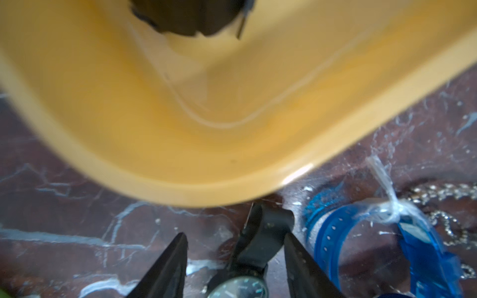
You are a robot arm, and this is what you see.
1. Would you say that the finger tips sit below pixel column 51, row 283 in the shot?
no
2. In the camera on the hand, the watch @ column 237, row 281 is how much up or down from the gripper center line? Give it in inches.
down by 0.7
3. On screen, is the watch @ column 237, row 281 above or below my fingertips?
below
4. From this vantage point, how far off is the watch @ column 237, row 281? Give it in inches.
3.7
